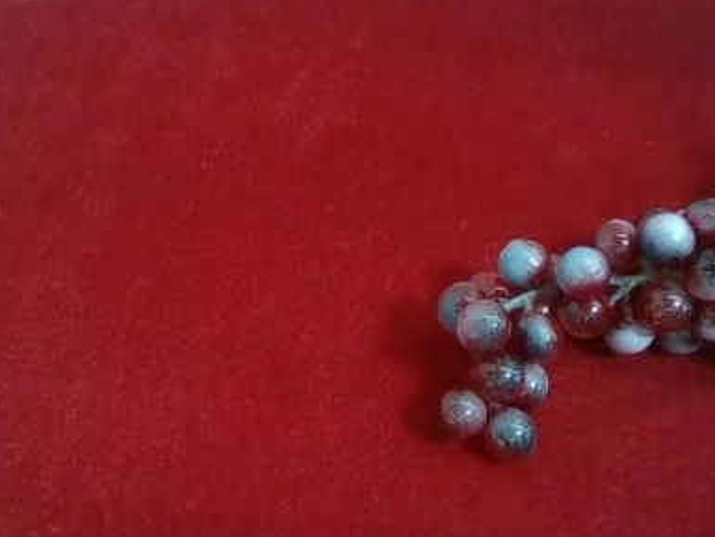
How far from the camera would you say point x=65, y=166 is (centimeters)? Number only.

46.3

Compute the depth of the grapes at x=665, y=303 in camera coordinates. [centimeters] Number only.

40.3

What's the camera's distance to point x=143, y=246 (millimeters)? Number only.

442

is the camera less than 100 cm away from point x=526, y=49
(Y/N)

Y.

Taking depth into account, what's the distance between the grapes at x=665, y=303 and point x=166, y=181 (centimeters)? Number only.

20.0

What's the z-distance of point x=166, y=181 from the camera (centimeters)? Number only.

46.3

